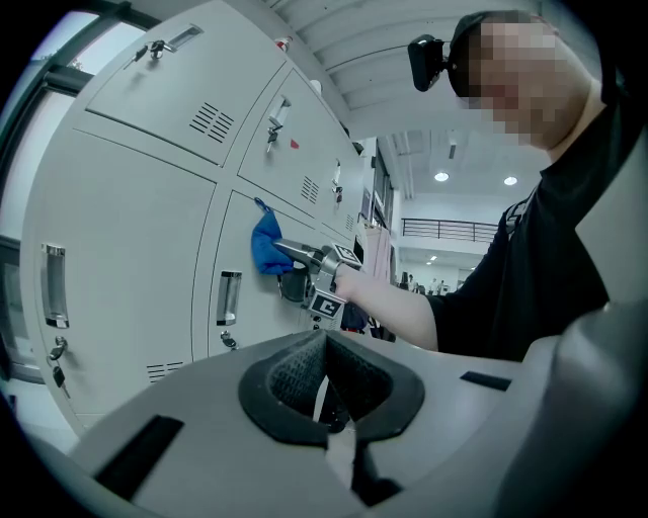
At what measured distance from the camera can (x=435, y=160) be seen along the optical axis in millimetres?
3563

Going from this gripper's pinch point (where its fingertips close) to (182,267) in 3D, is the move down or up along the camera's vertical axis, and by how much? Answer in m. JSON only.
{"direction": "up", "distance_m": 0.038}

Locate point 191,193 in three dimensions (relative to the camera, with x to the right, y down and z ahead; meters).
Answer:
(-0.209, -0.101, 0.185)

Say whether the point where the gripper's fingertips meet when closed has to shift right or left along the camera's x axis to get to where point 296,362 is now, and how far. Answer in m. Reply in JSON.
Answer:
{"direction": "left", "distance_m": 0.024}

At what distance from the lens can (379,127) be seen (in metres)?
1.186

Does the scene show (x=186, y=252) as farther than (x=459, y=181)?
No

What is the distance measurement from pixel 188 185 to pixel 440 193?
21.778 feet

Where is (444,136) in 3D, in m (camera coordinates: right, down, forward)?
(3.149, -3.195, 2.733)

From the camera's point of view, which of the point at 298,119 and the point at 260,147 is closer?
the point at 260,147

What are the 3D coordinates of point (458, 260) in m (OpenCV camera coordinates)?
(4.746, 0.104, 4.429)

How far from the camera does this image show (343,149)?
56.3 cm

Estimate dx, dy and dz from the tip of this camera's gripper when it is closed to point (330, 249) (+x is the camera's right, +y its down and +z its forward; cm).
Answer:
(0.4, -7.1, 20.9)

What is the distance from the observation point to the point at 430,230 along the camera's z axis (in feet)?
15.140

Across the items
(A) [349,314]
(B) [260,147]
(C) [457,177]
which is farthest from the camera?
(C) [457,177]

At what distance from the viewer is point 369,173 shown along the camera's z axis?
2.117m

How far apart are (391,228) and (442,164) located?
8.756 feet

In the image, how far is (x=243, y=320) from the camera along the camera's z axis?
288mm

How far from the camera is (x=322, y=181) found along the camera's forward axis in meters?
0.470

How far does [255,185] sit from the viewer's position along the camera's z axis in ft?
0.923

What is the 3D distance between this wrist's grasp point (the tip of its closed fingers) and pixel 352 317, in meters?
1.011

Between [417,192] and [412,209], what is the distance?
870 millimetres

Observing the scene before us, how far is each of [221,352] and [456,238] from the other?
6.197 m

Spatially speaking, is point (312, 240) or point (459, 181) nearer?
point (312, 240)

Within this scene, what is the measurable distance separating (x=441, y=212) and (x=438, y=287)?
103.75 inches

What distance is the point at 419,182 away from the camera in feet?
15.150

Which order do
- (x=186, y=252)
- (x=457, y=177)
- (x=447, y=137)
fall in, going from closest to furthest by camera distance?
(x=186, y=252) → (x=447, y=137) → (x=457, y=177)

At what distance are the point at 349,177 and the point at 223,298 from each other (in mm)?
652
